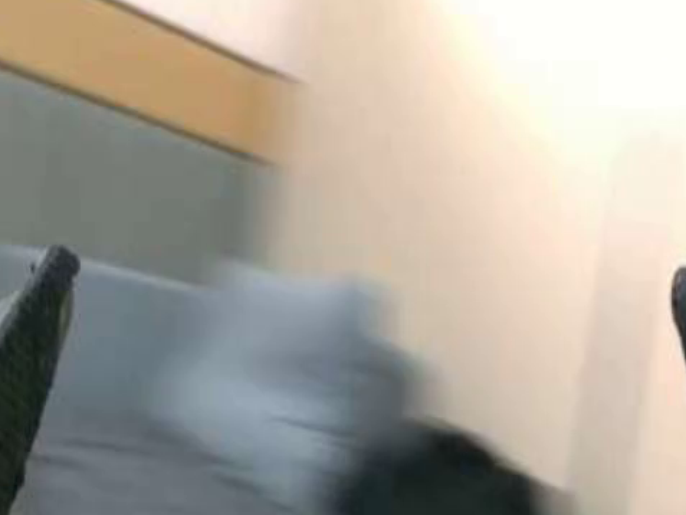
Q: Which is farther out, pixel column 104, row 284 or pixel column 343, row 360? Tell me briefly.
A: pixel column 104, row 284
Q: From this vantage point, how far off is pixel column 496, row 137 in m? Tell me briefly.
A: Depth: 1.50 m.
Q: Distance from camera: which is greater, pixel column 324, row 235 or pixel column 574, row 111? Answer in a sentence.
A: Pixel column 324, row 235 is further.
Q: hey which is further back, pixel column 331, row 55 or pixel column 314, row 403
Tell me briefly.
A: pixel column 331, row 55
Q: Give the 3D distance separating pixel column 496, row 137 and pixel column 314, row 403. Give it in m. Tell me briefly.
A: Just about 0.57 m.
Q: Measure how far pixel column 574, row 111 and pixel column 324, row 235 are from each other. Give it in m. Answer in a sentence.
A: It comes to 0.80 m.
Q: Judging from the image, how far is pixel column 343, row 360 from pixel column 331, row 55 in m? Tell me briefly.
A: About 0.90 m apart.
